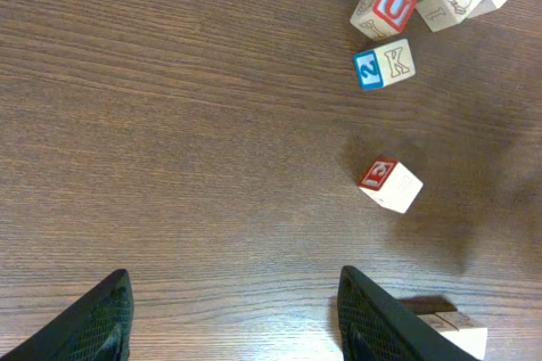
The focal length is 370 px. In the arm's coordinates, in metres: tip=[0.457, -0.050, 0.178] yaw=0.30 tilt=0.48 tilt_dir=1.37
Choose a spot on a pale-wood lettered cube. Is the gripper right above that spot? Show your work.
Pale-wood lettered cube: pixel (448, 2)
Spot straight below the gripper: (176, 193)
Error right in the image ~ 0.210 m
Error up in the image ~ 0.151 m
Image right, in the arm's axes = (cos(yaw), sin(yaw)) = (cos(0.30), sin(0.30)) = (0.955, 0.296)
Image up, in the arm's axes = (-sin(yaw), cos(yaw)) = (-0.296, 0.955)
Move = error right * image right + error up * image up = 0.210 * (0.955, 0.296) + 0.151 * (-0.296, 0.955) = (0.156, 0.206) m
Goal = tip + move = (0.457, -0.050) + (0.156, 0.206) = (0.613, 0.156) m
Distance to move = sqrt(0.156**2 + 0.206**2) = 0.258 m
Lined up (within 0.02 m)? 0.258 >= 0.02, so no
